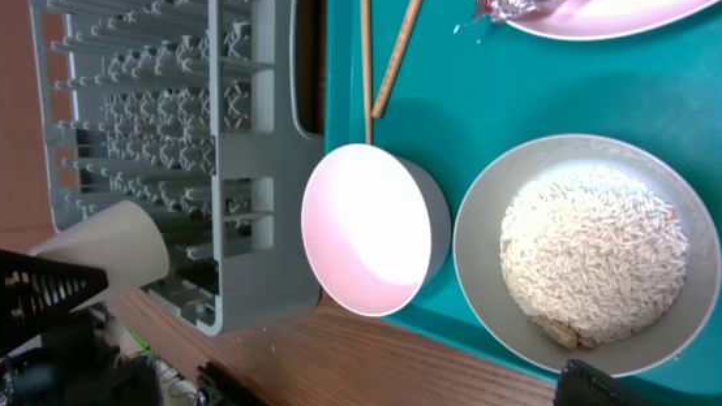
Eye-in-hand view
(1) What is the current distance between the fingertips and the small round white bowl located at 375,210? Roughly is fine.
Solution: 234 millimeters
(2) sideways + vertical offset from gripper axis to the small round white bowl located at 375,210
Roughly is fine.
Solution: 14 millimeters to the right; 52 millimeters down
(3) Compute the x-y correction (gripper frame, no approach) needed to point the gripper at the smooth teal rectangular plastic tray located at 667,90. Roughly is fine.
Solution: 154 millimeters to the right; 46 millimeters up
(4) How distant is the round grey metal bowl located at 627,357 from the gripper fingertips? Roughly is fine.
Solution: 171 millimeters
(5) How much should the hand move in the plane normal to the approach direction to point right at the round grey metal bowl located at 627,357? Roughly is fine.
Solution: 130 millimeters to the right; 70 millimeters down
